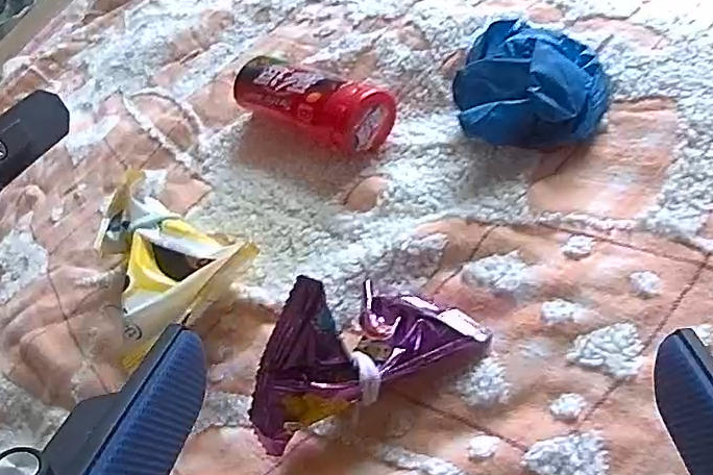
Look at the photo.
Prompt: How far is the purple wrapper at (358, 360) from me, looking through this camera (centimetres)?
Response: It's about 19.0 centimetres away.

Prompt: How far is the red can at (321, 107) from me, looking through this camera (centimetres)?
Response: It's about 28.2 centimetres away.

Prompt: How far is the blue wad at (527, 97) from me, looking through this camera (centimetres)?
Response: It's about 24.6 centimetres away.

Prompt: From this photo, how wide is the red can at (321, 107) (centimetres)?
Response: That'd be about 2.9 centimetres.

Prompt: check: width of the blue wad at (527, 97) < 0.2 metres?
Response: yes

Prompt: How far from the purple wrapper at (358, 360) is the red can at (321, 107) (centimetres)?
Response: That's roughly 12.8 centimetres.

